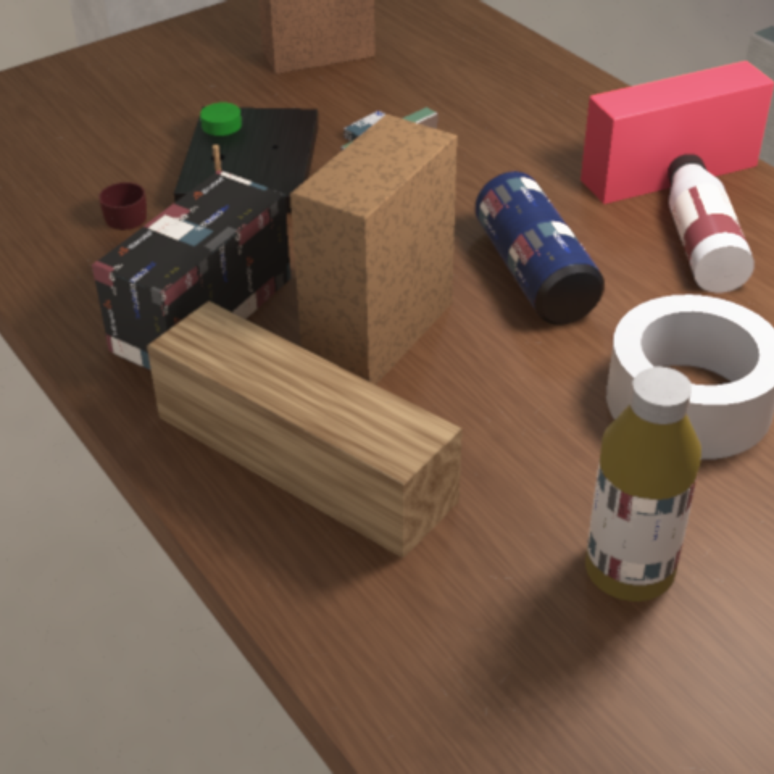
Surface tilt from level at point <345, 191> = 0°
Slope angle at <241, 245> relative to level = 90°
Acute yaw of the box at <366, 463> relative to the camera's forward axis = 52°
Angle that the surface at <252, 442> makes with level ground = 90°
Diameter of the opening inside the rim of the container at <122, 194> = 3.5 cm
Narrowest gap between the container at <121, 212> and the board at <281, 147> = 2.2 cm
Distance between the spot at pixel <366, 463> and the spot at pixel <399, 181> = 19.2 cm
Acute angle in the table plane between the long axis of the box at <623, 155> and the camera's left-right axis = 22°
